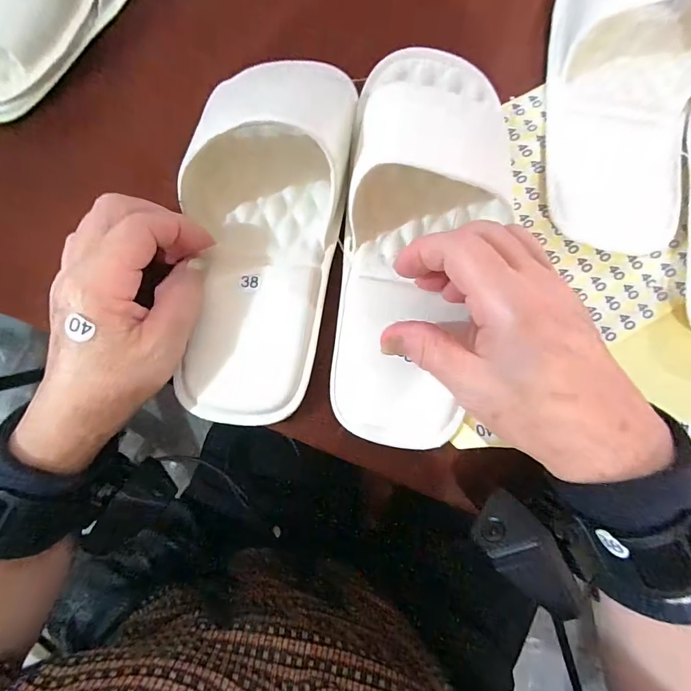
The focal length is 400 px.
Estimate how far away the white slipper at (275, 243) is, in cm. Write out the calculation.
Opposite edges: (275, 61), (234, 425)
True size across the view ≈ 20.2 cm
Size in the image = √((275 - 234)² + (425 - 61)²) = 366 px
Depth = focal length · true size / size in the image = 400 · 20.2 / 366 = 22.1 cm
